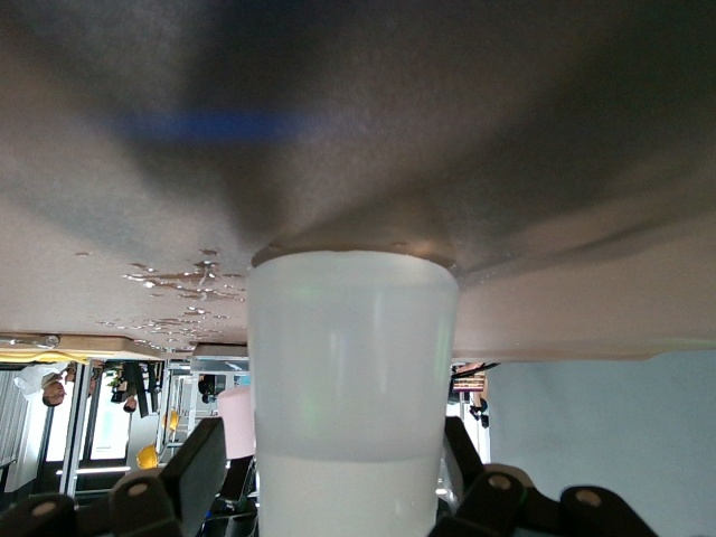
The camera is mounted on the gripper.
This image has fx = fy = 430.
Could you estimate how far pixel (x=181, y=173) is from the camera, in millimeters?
Roughly 75 millimeters
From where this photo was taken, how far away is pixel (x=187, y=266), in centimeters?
Roughly 14.5 centimeters
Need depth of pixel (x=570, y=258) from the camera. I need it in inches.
Roughly 5.0 inches
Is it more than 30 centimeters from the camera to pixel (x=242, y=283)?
Nope
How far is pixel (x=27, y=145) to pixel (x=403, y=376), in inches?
Roughly 3.7 inches
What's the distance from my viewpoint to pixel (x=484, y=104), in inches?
Roughly 2.1 inches
